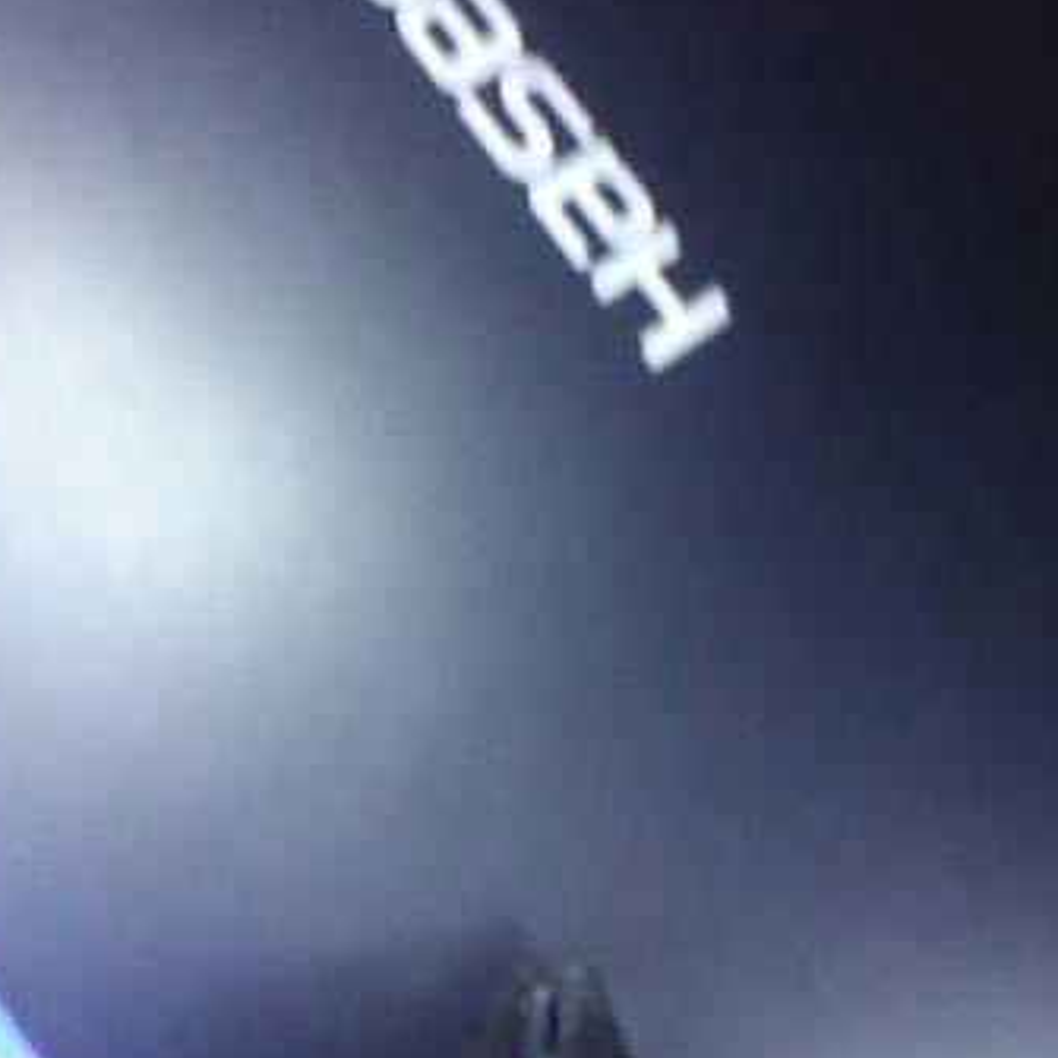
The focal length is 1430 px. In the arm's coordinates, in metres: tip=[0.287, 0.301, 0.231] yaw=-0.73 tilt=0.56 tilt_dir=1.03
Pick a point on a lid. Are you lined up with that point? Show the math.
Lid: at (696, 472)
Spot straight below the gripper: (596, 903)
Gap right in the image ≈ 0.006 m
Gap up in the image ≈ 0.034 m
Image right, in the arm's axes = (cos(yaw), sin(yaw)) = (cos(-0.73), sin(-0.73)) = (0.745, -0.667)
Image up, in the arm's axes = (-sin(yaw), cos(yaw)) = (0.667, 0.745)
Move = gap right × image right + gap up × image up = 0.006 × (0.745, -0.667) + 0.034 × (0.667, 0.745) = (0.027, 0.021) m
Goal = tip + move = (0.287, 0.301) + (0.027, 0.021) = (0.314, 0.322) m
Length of the move = √(0.027² + 0.021²) = 0.034 m
Lined up (within 0.02 m)? 0.034 ≥ 0.02, so no
